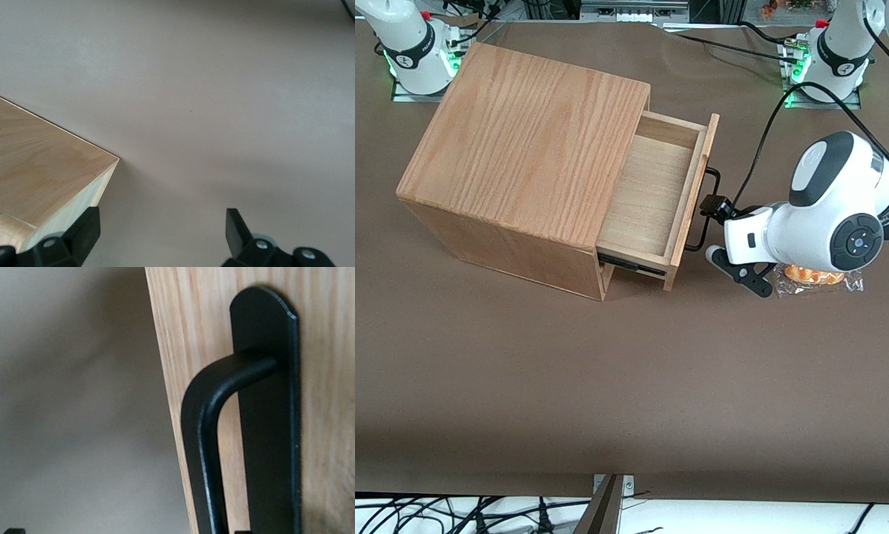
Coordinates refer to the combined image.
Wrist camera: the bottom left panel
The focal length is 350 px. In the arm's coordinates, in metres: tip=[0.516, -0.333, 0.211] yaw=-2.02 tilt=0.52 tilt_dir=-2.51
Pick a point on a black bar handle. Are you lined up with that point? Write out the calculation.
Black bar handle: pixel (208, 483)
Spot straight below the gripper: (38, 384)
Gap right in the picture ~ 0.018 m
Gap up in the picture ~ 0.036 m (measured in the arm's xy plane; from this camera angle, the point appears below the landing spot)
Picture right, in the arm's axes = (cos(yaw), sin(yaw)) = (cos(-2.02), sin(-2.02)) = (-0.434, -0.901)
Picture up, in the arm's axes = (-sin(yaw), cos(yaw)) = (0.901, -0.434)
Move = gap right * picture right + gap up * picture up = 0.018 * (-0.434, -0.901) + 0.036 * (0.901, -0.434) = (0.025, -0.032) m
New position = tip + move = (0.516, -0.333) + (0.025, -0.032) = (0.541, -0.365) m
Length of the move = sqrt(0.025**2 + (-0.032)**2) = 0.041 m
Lined up (within 0.02 m)? 0.041 >= 0.02, so no
